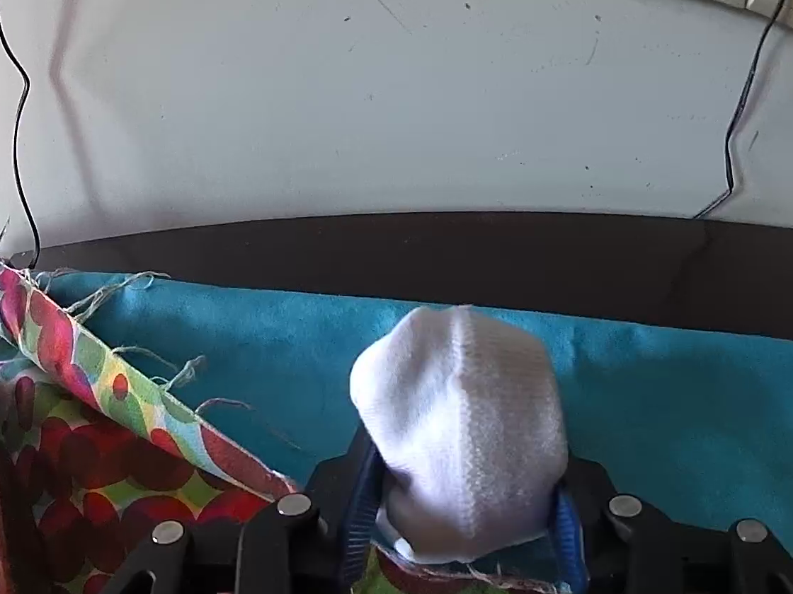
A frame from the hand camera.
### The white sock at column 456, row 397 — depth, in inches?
About 3.5 inches

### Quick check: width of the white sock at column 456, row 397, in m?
About 0.042 metres

